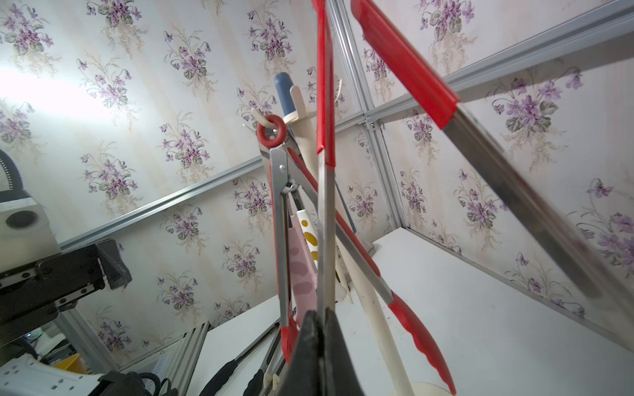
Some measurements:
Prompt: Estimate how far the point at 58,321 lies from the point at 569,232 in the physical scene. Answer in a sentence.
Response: The vector from the point at 569,232 to the point at 58,321 has a length of 39.1 inches.

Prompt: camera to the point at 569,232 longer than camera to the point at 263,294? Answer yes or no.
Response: No

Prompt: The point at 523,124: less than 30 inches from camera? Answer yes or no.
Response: Yes

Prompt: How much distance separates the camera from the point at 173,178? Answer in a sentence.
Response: In camera coordinates, the point at 173,178 has a depth of 25.6 inches.

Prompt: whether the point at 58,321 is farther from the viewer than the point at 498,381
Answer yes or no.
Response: Yes

